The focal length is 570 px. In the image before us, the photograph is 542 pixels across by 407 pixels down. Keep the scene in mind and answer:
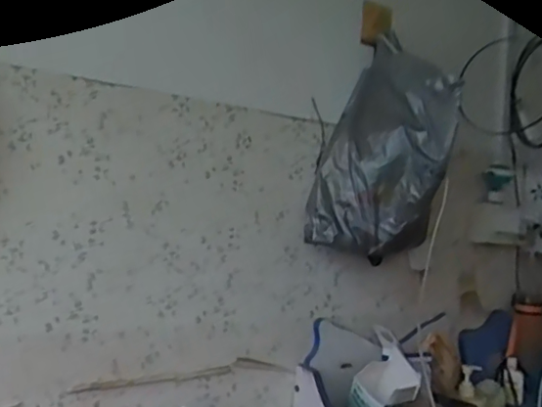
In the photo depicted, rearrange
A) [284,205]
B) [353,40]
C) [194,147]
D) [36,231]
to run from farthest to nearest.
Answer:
[353,40], [284,205], [194,147], [36,231]

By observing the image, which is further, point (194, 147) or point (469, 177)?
point (469, 177)

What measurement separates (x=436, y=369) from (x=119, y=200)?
0.719m

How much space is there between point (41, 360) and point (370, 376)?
0.577m

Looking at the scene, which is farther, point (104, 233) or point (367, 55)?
point (367, 55)

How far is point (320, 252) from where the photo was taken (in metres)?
1.023

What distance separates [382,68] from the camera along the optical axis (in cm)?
93.9

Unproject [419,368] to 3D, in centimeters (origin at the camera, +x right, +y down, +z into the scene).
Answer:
(24.8, 27.6, 94.7)

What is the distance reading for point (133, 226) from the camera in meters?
0.826

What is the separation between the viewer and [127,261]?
82.3 cm

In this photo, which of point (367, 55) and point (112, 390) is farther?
point (367, 55)

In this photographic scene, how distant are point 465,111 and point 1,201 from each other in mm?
932

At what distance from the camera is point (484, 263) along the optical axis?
124.7 cm

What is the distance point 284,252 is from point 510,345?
618 millimetres

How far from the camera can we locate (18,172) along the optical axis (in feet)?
2.435

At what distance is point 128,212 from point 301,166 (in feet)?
1.065

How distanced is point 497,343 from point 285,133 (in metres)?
0.701

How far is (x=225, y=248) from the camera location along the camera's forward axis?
91.3 centimetres

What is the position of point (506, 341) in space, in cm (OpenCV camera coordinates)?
(51.8, 30.5, 124.5)

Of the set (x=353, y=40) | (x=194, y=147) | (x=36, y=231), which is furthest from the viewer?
(x=353, y=40)

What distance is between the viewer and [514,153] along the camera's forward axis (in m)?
1.284

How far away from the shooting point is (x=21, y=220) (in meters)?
0.745

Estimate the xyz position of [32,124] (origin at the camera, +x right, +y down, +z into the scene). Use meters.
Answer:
(-0.316, -0.104, 0.750)
